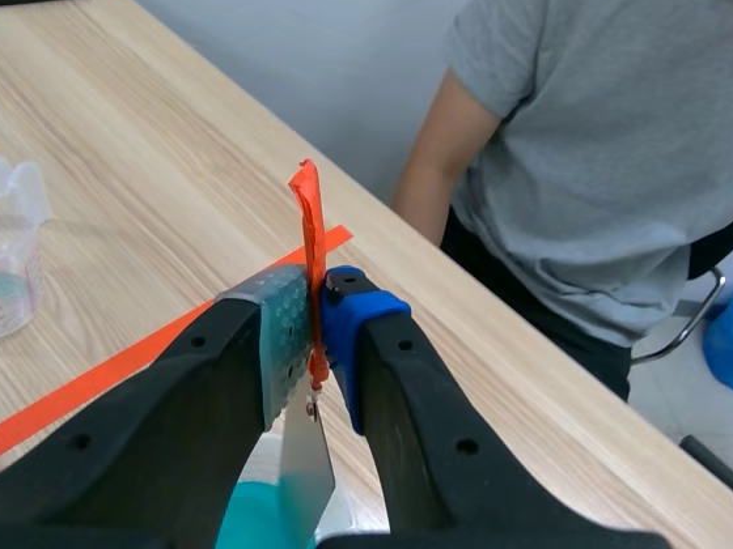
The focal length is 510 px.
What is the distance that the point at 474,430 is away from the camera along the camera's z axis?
7.0 cm

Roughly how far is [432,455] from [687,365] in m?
1.823

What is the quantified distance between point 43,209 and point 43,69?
222 mm

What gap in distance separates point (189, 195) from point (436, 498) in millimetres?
479

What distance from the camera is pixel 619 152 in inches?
24.56

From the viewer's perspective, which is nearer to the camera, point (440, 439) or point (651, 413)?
point (440, 439)

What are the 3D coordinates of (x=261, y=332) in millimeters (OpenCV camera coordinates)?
(-21, 12, 103)

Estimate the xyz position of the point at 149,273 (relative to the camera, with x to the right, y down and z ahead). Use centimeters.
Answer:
(-18.1, -0.1, 42.7)

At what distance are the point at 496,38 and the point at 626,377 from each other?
1.718 feet

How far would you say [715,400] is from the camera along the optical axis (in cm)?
151.7

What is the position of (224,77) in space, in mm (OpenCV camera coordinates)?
(-175, -243, 629)

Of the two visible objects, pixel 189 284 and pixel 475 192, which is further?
pixel 475 192

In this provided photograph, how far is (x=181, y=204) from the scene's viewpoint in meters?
0.483

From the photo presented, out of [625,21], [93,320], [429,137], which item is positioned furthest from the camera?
[429,137]

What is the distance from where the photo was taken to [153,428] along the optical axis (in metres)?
0.069

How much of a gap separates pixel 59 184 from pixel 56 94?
5.51 inches

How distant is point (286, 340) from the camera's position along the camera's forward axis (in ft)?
0.381

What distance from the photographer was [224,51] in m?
0.877

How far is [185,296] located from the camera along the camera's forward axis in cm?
42.2

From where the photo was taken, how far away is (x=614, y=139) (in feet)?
2.031

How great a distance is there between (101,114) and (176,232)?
183mm

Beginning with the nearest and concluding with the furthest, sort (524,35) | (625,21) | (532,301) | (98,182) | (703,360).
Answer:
(98,182) < (625,21) < (524,35) < (532,301) < (703,360)
